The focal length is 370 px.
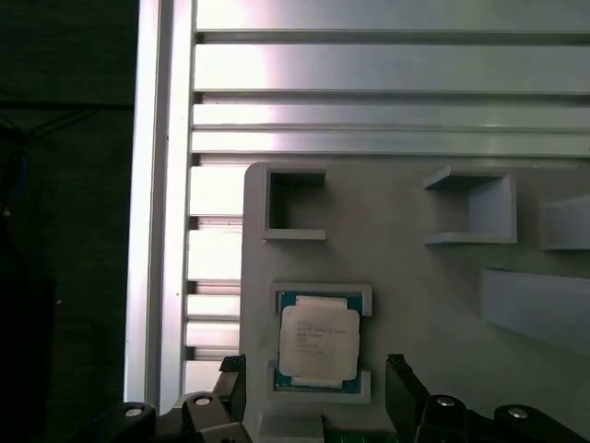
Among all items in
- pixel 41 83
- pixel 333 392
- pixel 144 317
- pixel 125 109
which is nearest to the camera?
pixel 333 392

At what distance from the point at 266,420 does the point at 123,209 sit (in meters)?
1.02

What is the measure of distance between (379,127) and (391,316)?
0.12m

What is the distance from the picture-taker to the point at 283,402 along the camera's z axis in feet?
0.69

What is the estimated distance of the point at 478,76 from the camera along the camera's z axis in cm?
22.9

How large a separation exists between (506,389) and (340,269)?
11.9cm

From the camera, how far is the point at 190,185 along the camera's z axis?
0.754 feet

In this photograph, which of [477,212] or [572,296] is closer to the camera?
[572,296]

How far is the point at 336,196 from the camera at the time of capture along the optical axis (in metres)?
0.22

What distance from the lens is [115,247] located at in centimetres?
107.4

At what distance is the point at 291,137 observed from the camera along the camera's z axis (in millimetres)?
230

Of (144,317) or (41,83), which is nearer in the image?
(144,317)

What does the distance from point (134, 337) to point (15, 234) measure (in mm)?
1136

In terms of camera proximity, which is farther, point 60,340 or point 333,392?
point 60,340

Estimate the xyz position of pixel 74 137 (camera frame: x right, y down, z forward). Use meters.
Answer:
(-0.668, -0.266, 1.105)

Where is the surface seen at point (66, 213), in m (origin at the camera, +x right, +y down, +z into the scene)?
(-0.679, -0.035, 1.087)

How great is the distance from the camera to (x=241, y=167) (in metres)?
0.23

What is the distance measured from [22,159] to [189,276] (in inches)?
42.40

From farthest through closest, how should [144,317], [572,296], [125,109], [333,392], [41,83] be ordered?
[41,83]
[125,109]
[144,317]
[333,392]
[572,296]

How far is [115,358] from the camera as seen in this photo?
3.439 feet

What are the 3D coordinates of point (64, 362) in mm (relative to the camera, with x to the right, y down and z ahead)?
(-666, 398, 1052)

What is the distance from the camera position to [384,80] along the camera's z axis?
230 millimetres
